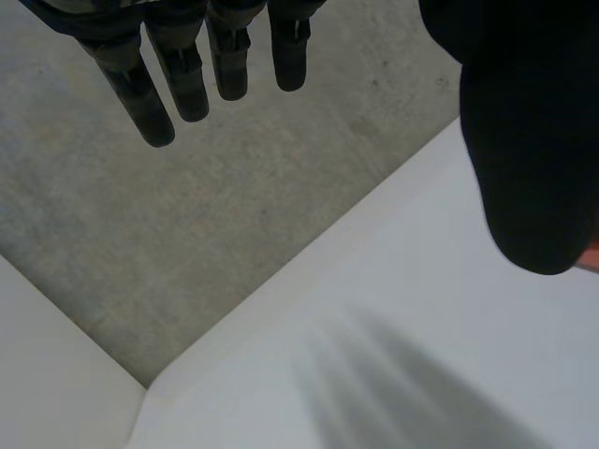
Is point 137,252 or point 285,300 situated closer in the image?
point 285,300

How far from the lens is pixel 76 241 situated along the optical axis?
0.598m

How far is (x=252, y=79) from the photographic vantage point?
0.626 meters

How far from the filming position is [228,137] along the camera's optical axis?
24.76 inches

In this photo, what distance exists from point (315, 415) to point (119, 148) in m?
0.516

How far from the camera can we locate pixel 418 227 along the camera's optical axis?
1.407 feet

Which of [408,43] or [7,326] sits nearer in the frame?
[7,326]

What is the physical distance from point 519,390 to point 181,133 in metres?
0.578

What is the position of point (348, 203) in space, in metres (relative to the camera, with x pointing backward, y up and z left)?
(-0.689, 0.045, -0.090)

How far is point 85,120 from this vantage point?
0.578m

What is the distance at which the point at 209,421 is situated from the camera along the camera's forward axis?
1.271ft

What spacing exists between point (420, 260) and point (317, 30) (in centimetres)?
47.4

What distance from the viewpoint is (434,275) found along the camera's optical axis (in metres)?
0.332

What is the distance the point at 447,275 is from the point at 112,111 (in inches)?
21.82

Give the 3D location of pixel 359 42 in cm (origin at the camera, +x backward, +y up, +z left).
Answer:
(-65.7, 33.3, -10.7)

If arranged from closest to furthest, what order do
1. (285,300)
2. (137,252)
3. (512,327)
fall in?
(512,327) < (285,300) < (137,252)

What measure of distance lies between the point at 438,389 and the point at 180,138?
0.540m

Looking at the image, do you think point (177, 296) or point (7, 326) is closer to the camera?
point (7, 326)

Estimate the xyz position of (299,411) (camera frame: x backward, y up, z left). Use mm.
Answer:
(-302, -152, 0)

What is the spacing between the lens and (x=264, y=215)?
0.659m

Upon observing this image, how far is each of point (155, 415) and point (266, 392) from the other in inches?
9.43

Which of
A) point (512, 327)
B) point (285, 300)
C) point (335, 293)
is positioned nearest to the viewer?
point (512, 327)

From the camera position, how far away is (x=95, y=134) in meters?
0.584
